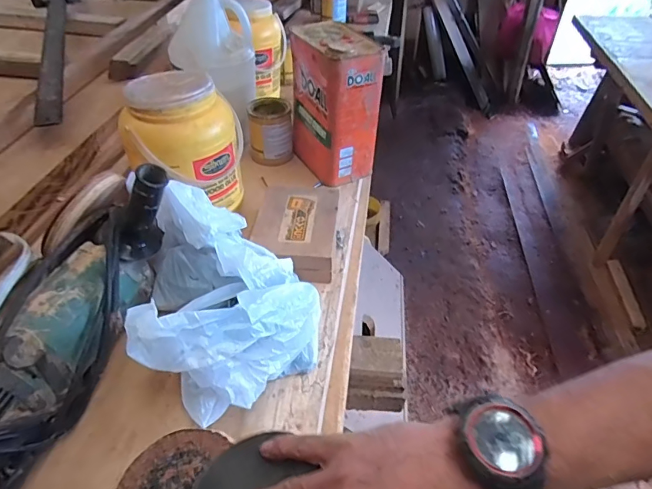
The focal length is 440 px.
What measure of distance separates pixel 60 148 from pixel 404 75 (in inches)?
84.49

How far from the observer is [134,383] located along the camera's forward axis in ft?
1.686

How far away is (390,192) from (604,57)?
1.043 m

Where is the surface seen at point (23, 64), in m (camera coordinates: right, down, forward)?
(-0.585, -0.348, 0.860)

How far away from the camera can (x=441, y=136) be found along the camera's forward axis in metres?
2.535

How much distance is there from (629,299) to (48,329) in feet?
6.766

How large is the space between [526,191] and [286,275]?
7.103 feet

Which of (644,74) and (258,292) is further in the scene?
(644,74)

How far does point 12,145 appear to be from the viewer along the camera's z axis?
68.8 centimetres

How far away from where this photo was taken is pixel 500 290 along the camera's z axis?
1.885 metres

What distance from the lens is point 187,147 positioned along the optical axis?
0.593 metres

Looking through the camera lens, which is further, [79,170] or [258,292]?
[79,170]

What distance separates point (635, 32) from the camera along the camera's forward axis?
6.321ft

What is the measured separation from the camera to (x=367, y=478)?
0.933 feet

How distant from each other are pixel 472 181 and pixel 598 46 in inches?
32.36

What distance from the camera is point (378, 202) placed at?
2098 millimetres

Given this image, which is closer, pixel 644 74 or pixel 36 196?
pixel 36 196

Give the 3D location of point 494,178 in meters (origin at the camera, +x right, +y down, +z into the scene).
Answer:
(0.930, -0.365, 2.448)

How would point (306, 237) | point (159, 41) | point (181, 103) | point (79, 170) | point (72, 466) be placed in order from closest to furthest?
point (72, 466) → point (181, 103) → point (306, 237) → point (79, 170) → point (159, 41)

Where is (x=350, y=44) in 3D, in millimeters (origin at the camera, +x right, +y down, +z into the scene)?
(38, -316, 700)

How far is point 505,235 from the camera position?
85.19 inches

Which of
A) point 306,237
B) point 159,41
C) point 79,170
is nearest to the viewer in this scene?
point 306,237

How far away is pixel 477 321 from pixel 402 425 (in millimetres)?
1512
